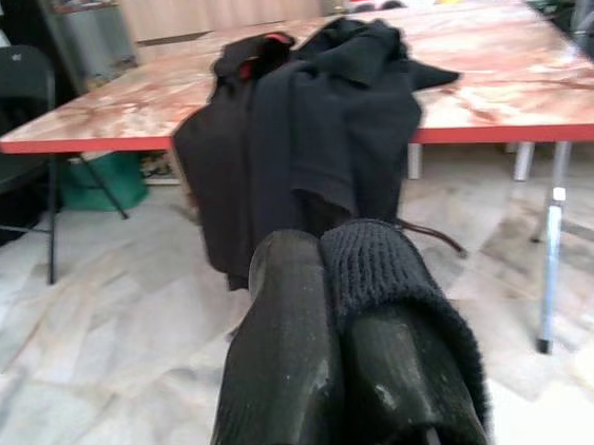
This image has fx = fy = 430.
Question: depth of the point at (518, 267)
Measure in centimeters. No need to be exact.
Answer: The depth is 125 centimeters.

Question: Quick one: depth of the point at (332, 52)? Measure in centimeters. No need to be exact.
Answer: The depth is 48 centimeters.

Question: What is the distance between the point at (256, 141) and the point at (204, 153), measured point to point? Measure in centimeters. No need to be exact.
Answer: Looks like 8 centimeters.

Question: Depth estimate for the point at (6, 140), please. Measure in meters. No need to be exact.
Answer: Looks like 0.71 meters.

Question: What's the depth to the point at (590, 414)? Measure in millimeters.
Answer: The point at (590, 414) sits about 886 millimeters away.

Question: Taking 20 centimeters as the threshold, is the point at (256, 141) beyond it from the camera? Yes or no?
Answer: yes

